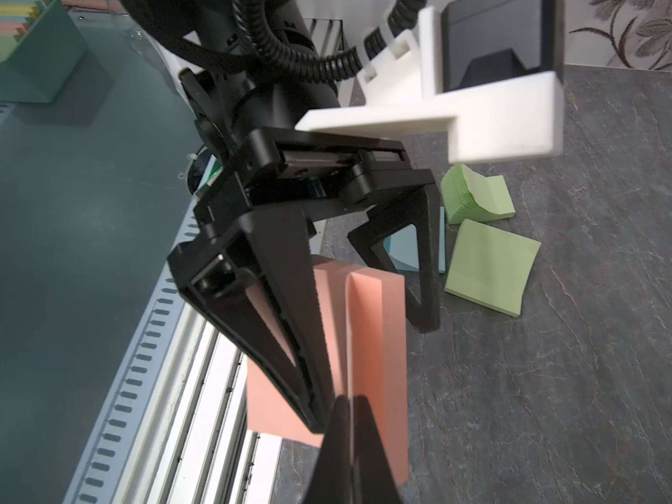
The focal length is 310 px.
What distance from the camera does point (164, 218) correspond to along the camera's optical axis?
39.3 centimetres

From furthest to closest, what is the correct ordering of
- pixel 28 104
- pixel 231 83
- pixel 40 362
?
pixel 28 104
pixel 40 362
pixel 231 83

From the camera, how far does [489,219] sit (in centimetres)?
36.3

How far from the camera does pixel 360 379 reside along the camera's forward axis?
0.401 feet

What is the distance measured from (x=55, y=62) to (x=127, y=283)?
1.271ft

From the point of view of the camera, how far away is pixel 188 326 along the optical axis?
13.34 inches

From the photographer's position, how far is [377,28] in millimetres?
117

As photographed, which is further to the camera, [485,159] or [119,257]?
[119,257]

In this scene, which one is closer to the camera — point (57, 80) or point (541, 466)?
point (541, 466)

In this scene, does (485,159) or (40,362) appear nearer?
(485,159)

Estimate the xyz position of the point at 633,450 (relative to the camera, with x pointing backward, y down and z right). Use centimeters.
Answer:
(-27.2, 16.5, 26.7)

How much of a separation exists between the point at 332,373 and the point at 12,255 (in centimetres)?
47.0

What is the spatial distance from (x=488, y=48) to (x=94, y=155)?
20.78 inches

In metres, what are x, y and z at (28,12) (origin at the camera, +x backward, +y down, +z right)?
(-0.451, -0.324, -0.446)

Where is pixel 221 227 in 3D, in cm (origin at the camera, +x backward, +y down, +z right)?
(-11.1, -0.8, -4.1)

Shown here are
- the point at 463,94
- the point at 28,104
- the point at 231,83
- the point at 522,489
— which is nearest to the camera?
the point at 463,94

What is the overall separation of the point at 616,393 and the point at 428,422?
0.18 meters

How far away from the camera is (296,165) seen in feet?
0.39

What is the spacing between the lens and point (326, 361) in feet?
0.38

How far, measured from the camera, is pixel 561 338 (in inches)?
12.24

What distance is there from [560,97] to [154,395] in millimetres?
377

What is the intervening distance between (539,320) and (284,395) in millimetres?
304

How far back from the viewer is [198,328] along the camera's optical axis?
33.7 cm
